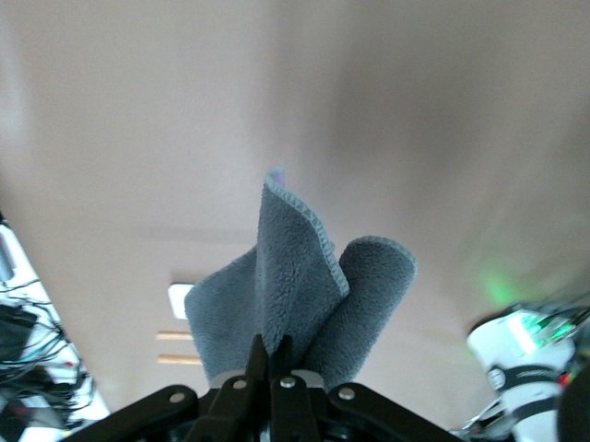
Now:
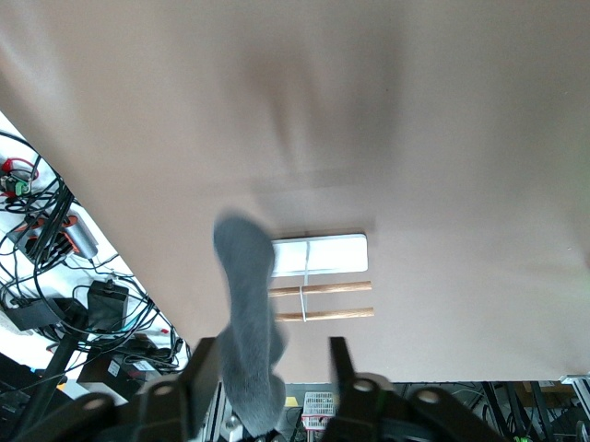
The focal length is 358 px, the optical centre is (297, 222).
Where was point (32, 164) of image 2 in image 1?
out of view
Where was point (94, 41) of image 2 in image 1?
[68, 92]
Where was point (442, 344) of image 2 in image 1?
hidden
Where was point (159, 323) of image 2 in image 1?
[65, 355]
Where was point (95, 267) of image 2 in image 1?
[6, 291]
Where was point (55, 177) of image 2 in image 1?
out of view
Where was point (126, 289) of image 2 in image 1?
[36, 316]
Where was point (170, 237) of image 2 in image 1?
[100, 270]
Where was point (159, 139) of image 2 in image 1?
[110, 182]
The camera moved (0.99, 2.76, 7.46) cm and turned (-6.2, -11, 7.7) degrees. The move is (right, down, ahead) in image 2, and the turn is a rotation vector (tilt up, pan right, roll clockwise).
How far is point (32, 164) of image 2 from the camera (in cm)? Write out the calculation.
Same point in image 1: out of view, so can't triangulate
Estimated depth ≈ 56.8 cm
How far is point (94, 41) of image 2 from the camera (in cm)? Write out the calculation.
Same point in image 1: (68, 92)
Lens distortion: small
With the camera's turn undone = (68, 92) rotated by (6.2, 11, -7.7) degrees = (132, 88)
Disparity in y = 88 - 41 = 47 px
Pixels from centre = 88 - 222 = -134 px
Depth = (focal length × move down - pixels from centre × move ahead) / disparity = (358 × 2.76 - (-134) × 7.46) / 47 = (988.08 - (-999.64)) / 47 = 1987.72 / 47 = 42.3 cm
